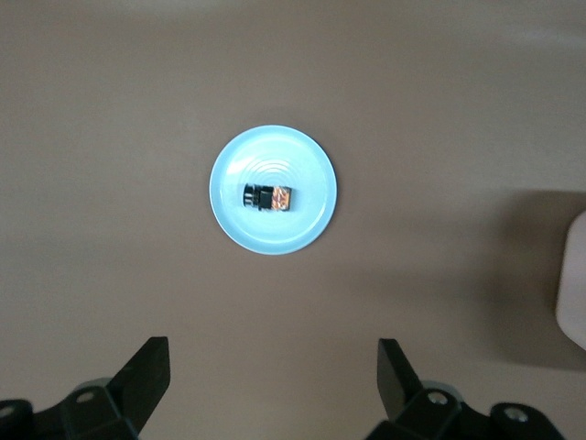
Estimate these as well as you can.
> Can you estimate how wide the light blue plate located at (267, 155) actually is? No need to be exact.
That'd be about 0.18m.
